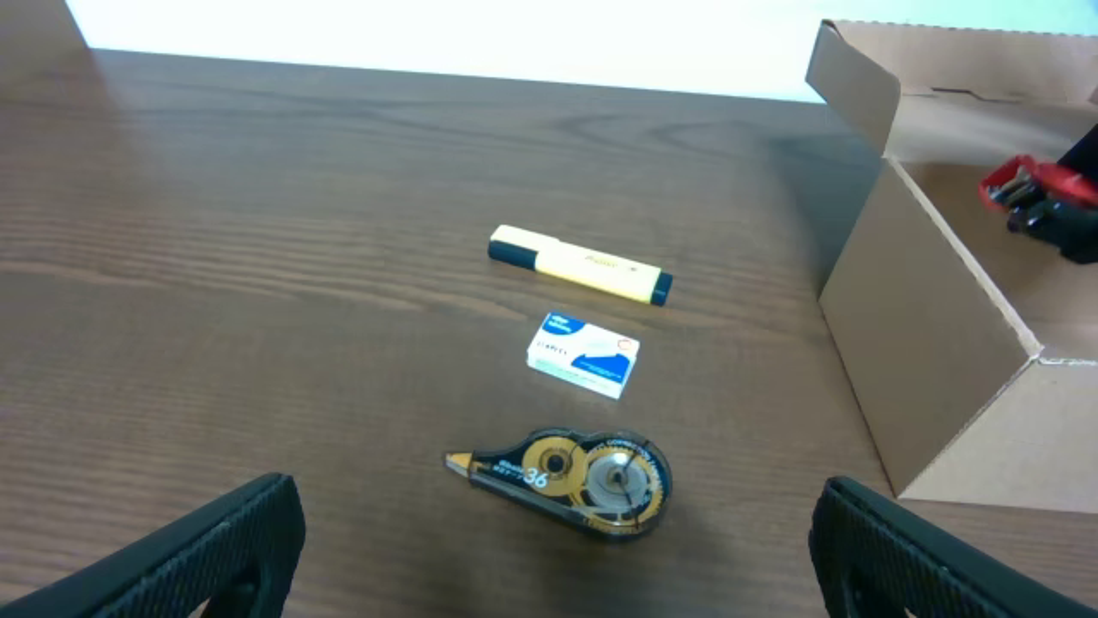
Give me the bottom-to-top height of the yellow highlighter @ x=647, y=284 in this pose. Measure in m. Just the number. 0.016
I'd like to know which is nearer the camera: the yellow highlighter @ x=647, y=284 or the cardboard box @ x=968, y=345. cardboard box
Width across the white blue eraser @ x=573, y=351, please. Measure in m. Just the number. 0.032
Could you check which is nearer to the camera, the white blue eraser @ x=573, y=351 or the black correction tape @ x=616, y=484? black correction tape
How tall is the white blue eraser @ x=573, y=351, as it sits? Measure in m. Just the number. 0.017
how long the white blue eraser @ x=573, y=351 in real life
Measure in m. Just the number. 0.052
